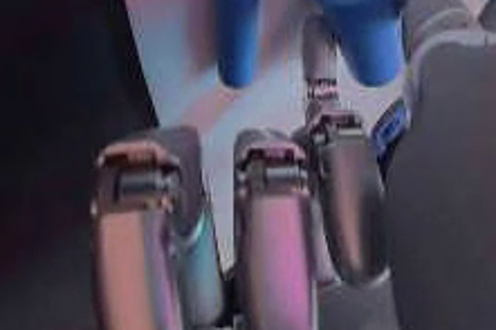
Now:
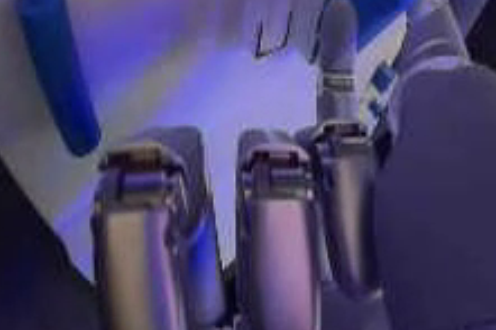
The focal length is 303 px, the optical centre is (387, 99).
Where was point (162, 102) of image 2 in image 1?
[290, 48]
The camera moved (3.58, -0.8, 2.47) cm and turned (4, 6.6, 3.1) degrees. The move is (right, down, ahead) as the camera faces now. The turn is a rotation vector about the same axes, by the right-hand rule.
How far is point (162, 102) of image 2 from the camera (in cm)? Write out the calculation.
Same point in image 1: (290, 48)
Lens distortion: too large to triangulate
Estimated depth ≈ 11.4 cm
